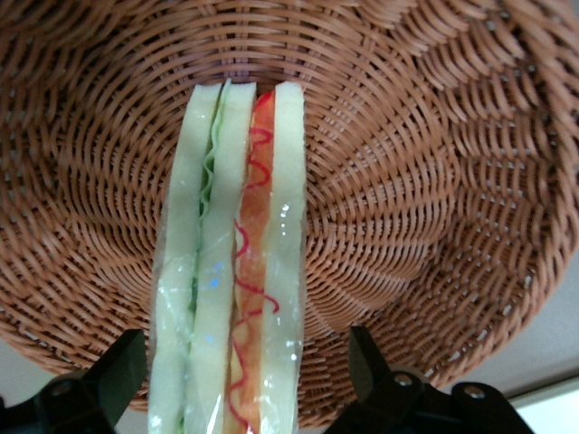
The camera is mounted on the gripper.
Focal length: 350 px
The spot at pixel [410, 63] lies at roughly 15 cm from the camera.
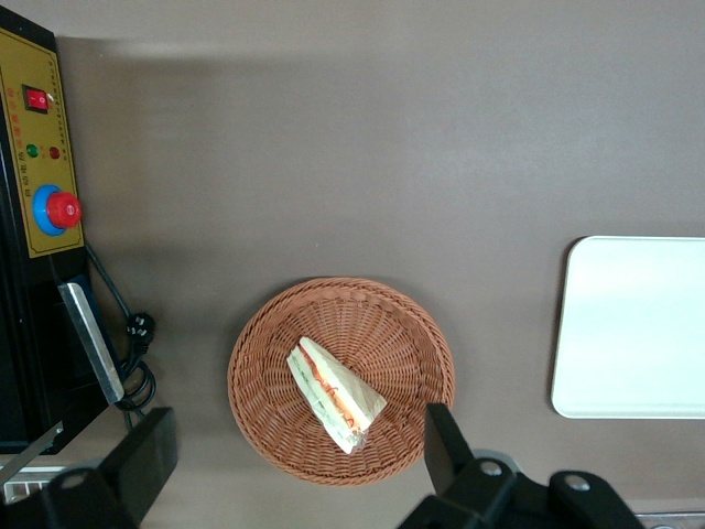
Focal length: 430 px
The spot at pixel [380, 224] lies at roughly 56 cm from the camera.
